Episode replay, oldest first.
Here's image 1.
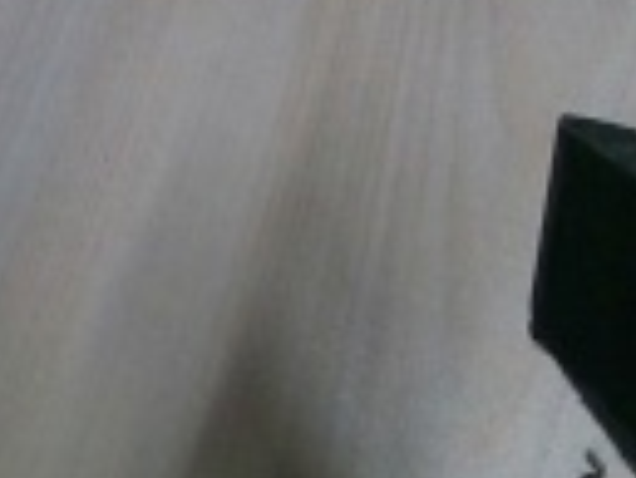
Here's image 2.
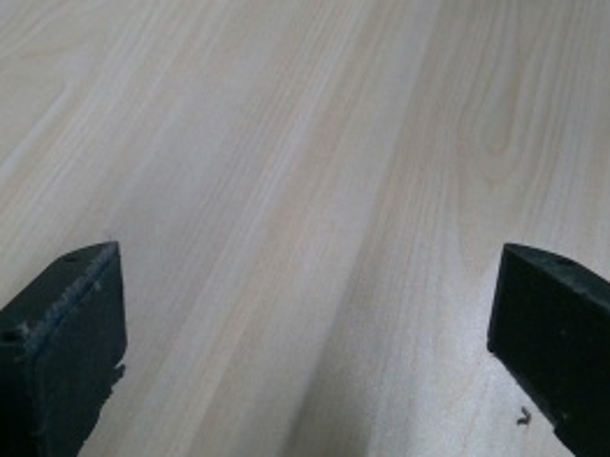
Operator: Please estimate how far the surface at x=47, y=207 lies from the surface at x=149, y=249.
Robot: The distance is about 3.8 cm.
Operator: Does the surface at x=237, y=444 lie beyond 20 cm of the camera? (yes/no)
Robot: No
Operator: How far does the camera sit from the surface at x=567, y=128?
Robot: About 20.3 cm from the camera.
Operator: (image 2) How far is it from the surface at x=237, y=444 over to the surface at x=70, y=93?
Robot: It comes to 13.9 cm.
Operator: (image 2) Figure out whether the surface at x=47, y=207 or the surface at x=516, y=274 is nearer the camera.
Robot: Pretty sure it's the surface at x=516, y=274.
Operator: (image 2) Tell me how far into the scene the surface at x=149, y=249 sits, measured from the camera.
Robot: Roughly 15.8 cm.
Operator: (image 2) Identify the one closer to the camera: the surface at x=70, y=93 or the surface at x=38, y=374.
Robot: It's the surface at x=38, y=374.
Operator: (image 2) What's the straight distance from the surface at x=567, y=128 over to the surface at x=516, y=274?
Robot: roughly 13.4 cm
